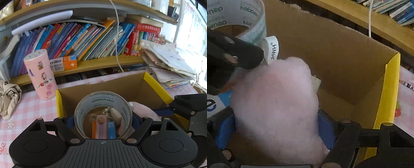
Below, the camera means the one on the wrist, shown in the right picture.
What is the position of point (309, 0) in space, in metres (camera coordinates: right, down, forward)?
(0.002, -0.188, 0.405)

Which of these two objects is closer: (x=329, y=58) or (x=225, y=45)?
(x=225, y=45)

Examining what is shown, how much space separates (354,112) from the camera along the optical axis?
27.5 centimetres

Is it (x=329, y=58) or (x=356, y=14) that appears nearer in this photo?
(x=329, y=58)

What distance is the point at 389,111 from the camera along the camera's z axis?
15.4 cm

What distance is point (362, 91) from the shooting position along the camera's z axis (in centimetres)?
26.3

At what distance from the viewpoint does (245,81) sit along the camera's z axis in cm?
12.4

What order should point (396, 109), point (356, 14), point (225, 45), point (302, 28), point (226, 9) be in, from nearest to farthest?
point (225, 45) < point (226, 9) < point (302, 28) < point (396, 109) < point (356, 14)

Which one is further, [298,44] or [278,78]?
[298,44]

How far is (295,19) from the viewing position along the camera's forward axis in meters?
0.23

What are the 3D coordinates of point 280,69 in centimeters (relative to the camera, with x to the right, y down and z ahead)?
(-2.1, -1.0, 13.2)

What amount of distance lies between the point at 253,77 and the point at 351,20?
33.4 cm

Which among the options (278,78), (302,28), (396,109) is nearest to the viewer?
(278,78)

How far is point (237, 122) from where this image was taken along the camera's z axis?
120 millimetres

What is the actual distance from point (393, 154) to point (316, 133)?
0.07 metres

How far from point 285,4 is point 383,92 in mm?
152

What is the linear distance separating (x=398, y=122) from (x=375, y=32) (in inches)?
8.03

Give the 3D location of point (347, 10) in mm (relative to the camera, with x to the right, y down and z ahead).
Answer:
(88, -161, 399)

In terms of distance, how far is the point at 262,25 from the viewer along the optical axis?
0.460ft

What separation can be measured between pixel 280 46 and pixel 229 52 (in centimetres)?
17.5

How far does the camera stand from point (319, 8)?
435mm

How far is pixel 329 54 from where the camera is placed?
0.24m

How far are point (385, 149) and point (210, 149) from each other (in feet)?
0.23
